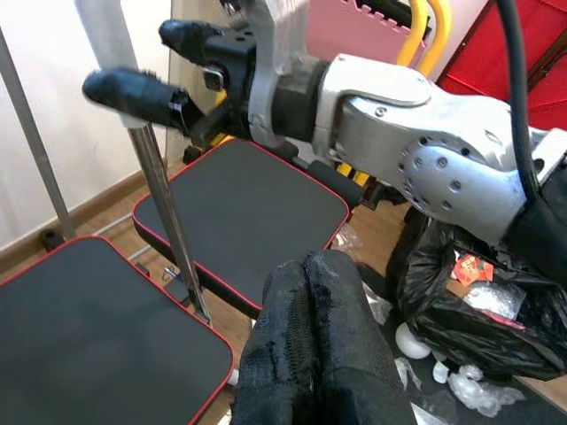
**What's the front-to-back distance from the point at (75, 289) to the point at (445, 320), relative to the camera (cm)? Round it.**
roughly 53 centimetres

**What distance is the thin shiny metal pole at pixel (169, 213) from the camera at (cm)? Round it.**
roughly 37 centimetres

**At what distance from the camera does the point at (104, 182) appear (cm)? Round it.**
roughly 104 centimetres

